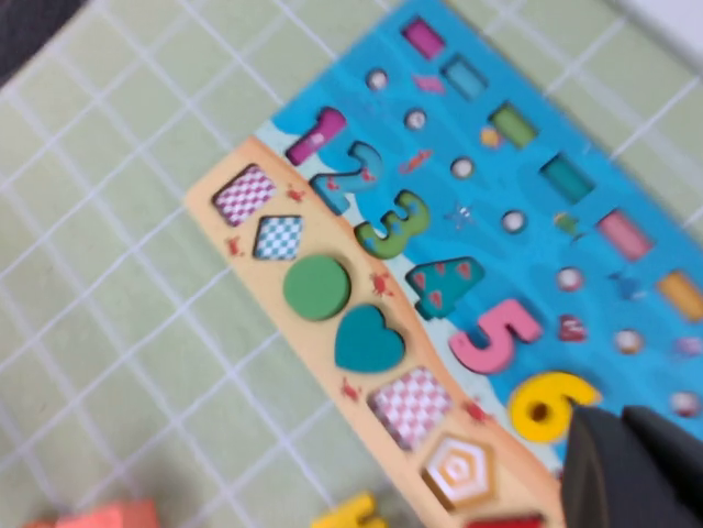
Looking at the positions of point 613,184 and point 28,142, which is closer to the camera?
point 613,184

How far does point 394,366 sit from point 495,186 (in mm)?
106

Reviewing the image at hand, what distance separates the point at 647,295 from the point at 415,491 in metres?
0.14

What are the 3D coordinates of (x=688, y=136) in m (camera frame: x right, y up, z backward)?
(0.170, 0.066, -0.329)

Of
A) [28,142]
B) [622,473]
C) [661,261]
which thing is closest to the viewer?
[622,473]

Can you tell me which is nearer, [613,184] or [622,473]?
[622,473]

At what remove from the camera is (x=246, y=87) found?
0.40 metres

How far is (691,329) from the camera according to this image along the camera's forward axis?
12.10 inches

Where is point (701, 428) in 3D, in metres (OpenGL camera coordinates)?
(0.160, -0.070, -0.298)

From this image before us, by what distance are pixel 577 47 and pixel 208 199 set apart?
21.6 centimetres

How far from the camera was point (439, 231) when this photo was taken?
1.122 ft

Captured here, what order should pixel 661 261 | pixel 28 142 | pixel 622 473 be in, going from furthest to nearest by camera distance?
1. pixel 28 142
2. pixel 661 261
3. pixel 622 473

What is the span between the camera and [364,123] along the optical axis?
14.35 inches

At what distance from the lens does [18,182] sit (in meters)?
0.42

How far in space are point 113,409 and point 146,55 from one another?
218 mm

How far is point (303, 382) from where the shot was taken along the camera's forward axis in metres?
0.35

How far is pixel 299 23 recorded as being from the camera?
39.6cm

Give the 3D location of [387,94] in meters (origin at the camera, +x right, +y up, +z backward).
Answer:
(0.024, 0.098, -0.365)

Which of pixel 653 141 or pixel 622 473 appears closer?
pixel 622 473

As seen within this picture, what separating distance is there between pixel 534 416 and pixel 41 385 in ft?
0.91

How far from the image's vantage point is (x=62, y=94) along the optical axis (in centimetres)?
43.1

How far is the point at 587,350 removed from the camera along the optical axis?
1.034 feet

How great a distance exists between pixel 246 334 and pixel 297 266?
1.94 inches
